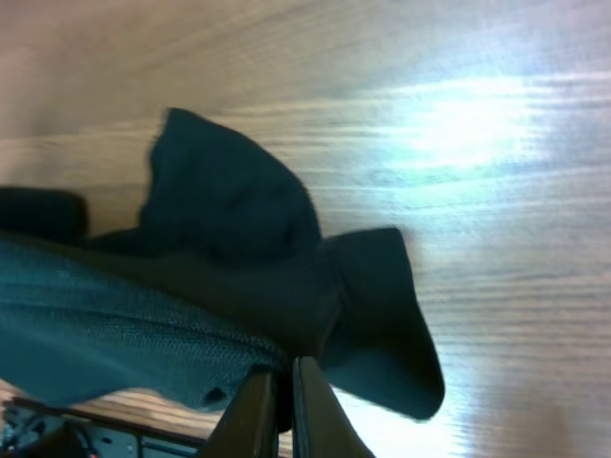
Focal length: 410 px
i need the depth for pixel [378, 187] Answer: About 38.7 centimeters
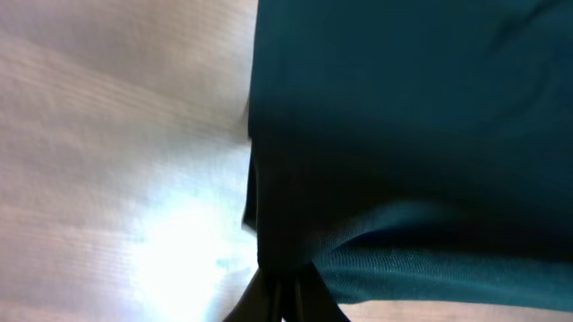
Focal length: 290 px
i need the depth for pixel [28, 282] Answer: About 31.8 centimeters
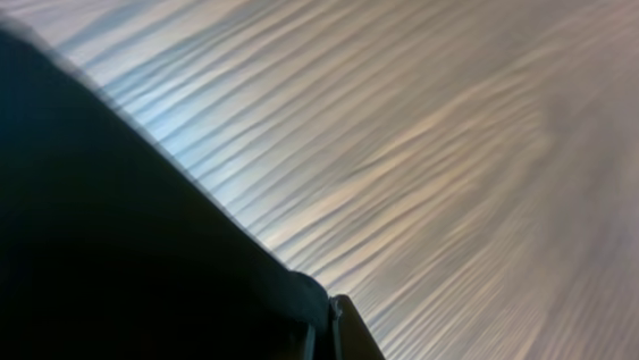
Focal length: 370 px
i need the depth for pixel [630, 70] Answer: About 35.3 centimeters
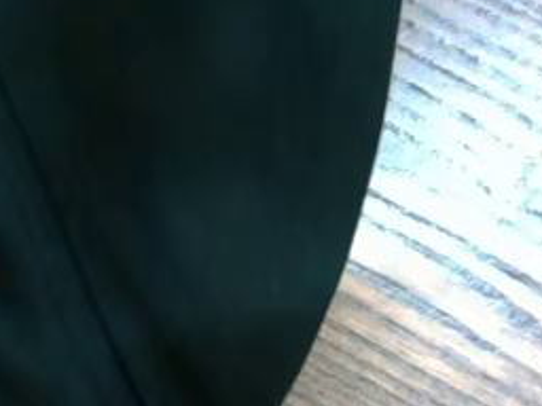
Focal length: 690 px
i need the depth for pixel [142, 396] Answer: About 15.0 centimeters
